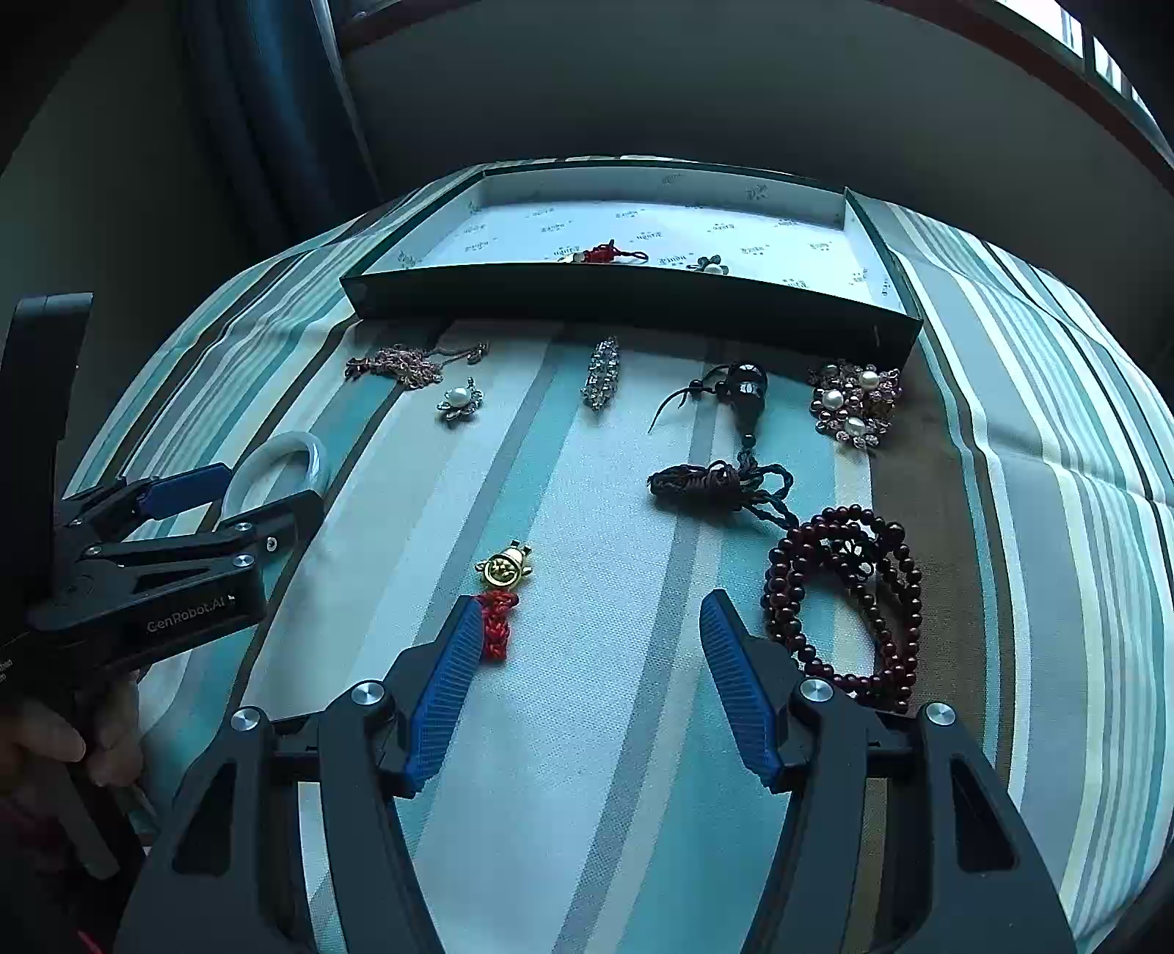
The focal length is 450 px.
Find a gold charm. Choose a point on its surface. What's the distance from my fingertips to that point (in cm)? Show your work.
Where the fingertips would meet: at (596, 615), depth ≈ 12.9 cm
Gold charm: at (503, 571), depth ≈ 14.4 cm
Forward = object depth - fingertip depth = 14.4 - 12.9 = 1.5 cm
Right of the fingertips ≈ -3.0 cm
Down from the fingertips ≈ -1.1 cm
Distance = sqrt(forward^2 + right^2 + down^2) = sqrt(1.5^2 + (-3.0)^2 + (-1.1)^2) = 3.5 cm
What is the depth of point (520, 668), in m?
0.131
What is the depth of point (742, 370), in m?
0.175
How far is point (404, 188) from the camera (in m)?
0.788
